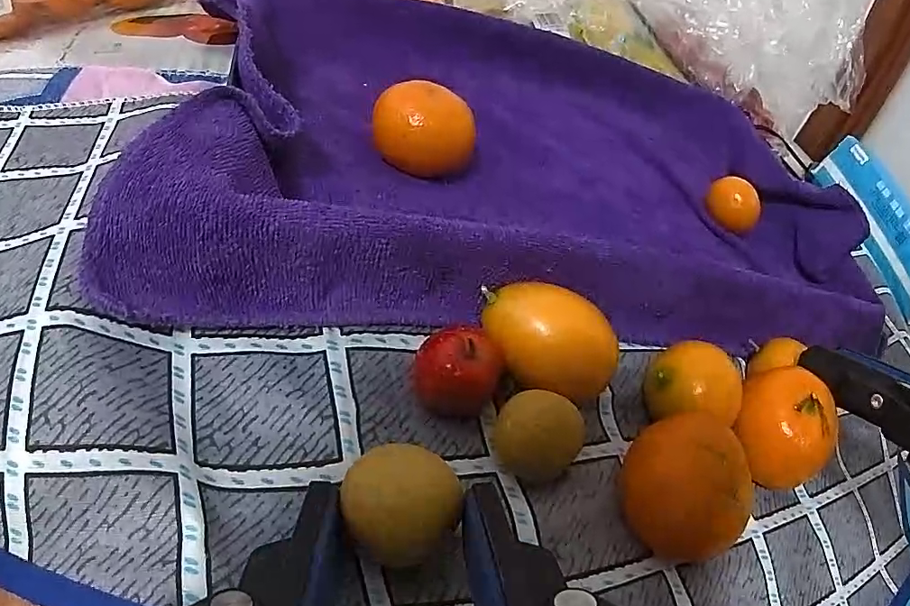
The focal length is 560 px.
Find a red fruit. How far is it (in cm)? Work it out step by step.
Location: (457, 371)
Opposite edges: (423, 407), (488, 338)
Size in pixels = √((488 - 423)² + (407 - 338)²) = 95 px
Actual size ≈ 2.5 cm
Depth = focal length · actual size / size in pixels = 560 · 2.5 / 95 = 14.7 cm
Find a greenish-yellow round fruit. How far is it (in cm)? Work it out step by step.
Location: (400, 504)
Opposite edges: (357, 459), (443, 545)
Size in pixels = √((443 - 357)² + (545 - 459)²) = 122 px
Actual size ≈ 2.6 cm
Depth = focal length · actual size / size in pixels = 560 · 2.6 / 122 = 11.9 cm
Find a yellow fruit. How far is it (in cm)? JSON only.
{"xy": [550, 338], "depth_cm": 14.5}
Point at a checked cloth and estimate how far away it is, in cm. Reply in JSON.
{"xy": [50, 364], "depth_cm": 11.8}
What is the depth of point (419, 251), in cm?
14.5
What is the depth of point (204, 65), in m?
0.238
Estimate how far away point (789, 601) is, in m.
0.138
